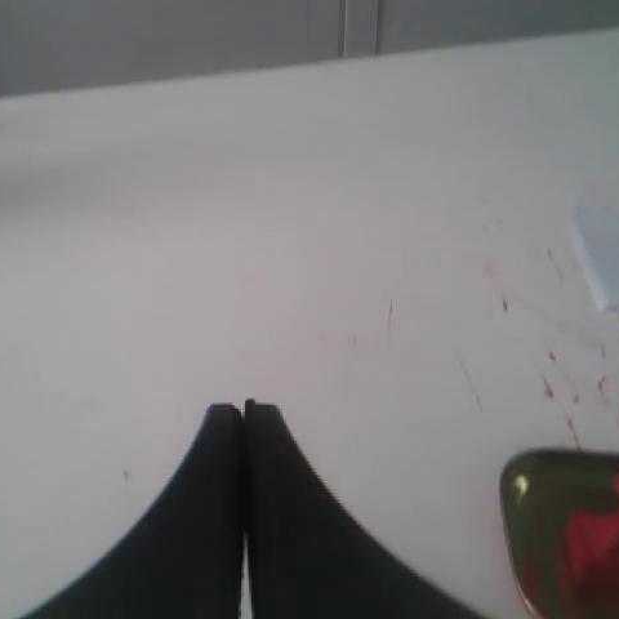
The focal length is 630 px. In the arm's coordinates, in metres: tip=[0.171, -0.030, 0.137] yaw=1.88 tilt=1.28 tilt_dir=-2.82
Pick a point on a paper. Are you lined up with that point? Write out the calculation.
Paper: at (609, 239)
Spot straight below the gripper: below the picture
Offset right in the picture ≈ 0.238 m
Offset up in the picture ≈ 0.271 m
Picture right, in the arm's axes = (cos(yaw), sin(yaw)) = (cos(1.88), sin(1.88)) = (-0.304, 0.953)
Picture up, in the arm's axes = (-sin(yaw), cos(yaw)) = (-0.953, -0.304)
Move = offset right * picture right + offset up * picture up = 0.238 * (-0.304, 0.953) + 0.271 * (-0.953, -0.304) = (-0.331, 0.144) m
New position = tip + move = (0.171, -0.030) + (-0.331, 0.144) = (-0.160, 0.114) m
Distance to move = sqrt((-0.331)^2 + 0.144^2) = 0.361 m
Lined up (within 0.02 m)? 0.361 >= 0.02, so no
